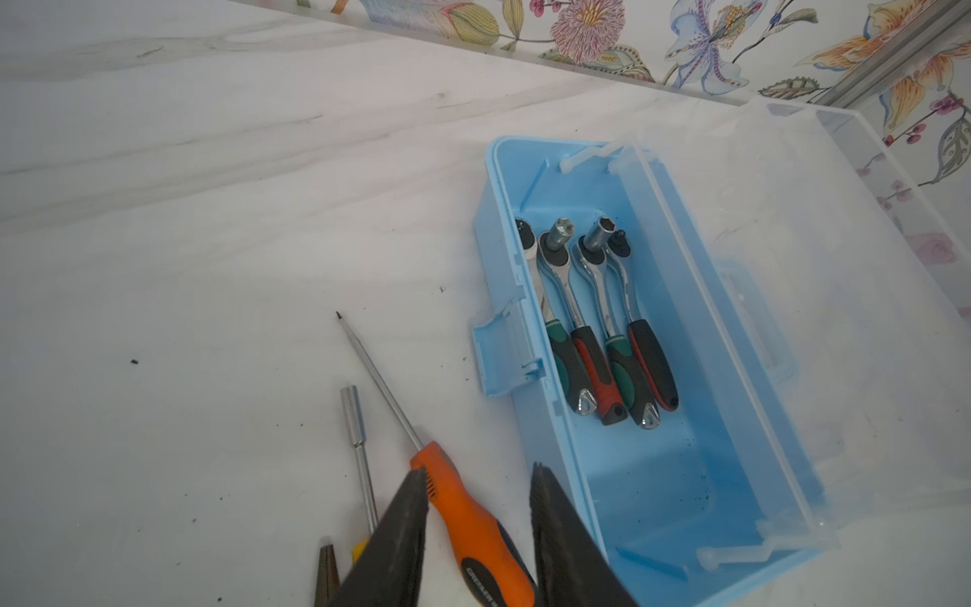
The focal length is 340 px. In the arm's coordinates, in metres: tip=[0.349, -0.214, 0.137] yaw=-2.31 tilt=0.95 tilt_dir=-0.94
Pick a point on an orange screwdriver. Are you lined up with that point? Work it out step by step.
Orange screwdriver: pixel (473, 530)
Where the gripper would land if it went straight down: (421, 484)
Error right in the image ~ 0.026 m
Error up in the image ~ -0.021 m
Image right, in the arm's axes = (cos(yaw), sin(yaw)) = (cos(-2.31), sin(-2.31)) = (-0.674, -0.739)
Image up, in the arm's axes = (-sin(yaw), cos(yaw)) = (0.739, -0.674)
Move = error right * image right + error up * image up = 0.026 * (-0.674, -0.739) + (-0.021) * (0.739, -0.674) = (-0.033, -0.005) m
Target = tip + move = (0.349, -0.214) + (-0.033, -0.005) = (0.316, -0.219) m
Length of the move = sqrt((-0.033)**2 + (-0.005)**2) = 0.033 m
Lined up (within 0.02 m)? 0.033 >= 0.02, so no
